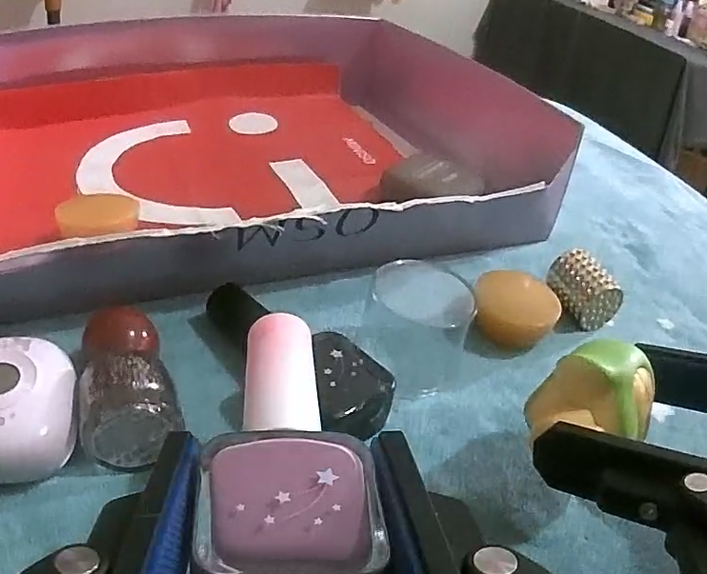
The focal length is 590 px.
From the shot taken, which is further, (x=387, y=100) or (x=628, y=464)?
(x=387, y=100)

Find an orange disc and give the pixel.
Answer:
(94, 213)

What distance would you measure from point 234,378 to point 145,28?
0.886 ft

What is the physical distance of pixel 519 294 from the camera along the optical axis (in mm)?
234

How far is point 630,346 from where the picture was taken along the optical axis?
158 mm

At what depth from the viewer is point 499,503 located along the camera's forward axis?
170 millimetres

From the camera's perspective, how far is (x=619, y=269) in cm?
30.0

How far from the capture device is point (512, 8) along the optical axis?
1.42 metres

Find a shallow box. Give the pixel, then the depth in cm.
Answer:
[240, 254], 21.4 cm

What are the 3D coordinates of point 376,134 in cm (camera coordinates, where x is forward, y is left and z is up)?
(38.0, -1.7, 10.0)

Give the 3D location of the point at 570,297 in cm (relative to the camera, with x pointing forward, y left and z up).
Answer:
(25.1, -9.7, -0.4)

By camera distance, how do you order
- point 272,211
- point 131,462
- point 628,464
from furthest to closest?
1. point 272,211
2. point 131,462
3. point 628,464

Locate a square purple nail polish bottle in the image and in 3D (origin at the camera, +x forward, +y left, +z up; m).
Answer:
[290,530], at (0.094, 0.010, -0.042)

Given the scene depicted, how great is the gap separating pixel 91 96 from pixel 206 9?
102.3 cm

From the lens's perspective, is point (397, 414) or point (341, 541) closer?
point (341, 541)

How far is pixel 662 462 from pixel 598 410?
30 millimetres

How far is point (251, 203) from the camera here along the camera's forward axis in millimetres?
291

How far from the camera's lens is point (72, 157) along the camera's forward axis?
1.006ft

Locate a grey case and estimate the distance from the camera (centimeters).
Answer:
[431, 175], 30.2 centimeters

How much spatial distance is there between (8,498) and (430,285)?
153mm

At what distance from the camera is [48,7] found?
3.076ft
